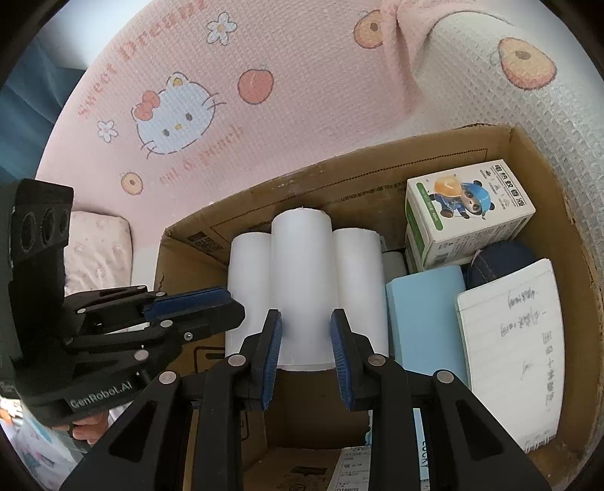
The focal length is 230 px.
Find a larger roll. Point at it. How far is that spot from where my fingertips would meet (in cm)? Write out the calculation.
Where the fingertips would meet: pixel (304, 319), depth ≈ 12.9 cm
Larger roll: pixel (302, 261), depth ≈ 14.1 cm
Forward = object depth - fingertip depth = 14.1 - 12.9 = 1.2 cm
Right of the fingertips ≈ -0.1 cm
Down from the fingertips ≈ -3.3 cm
Straight-line distance = √(forward² + right² + down²) = √(1.2² + (-0.1)² + (-3.3)²) = 3.5 cm
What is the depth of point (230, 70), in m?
0.256
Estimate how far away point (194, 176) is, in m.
0.429
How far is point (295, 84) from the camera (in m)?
0.281
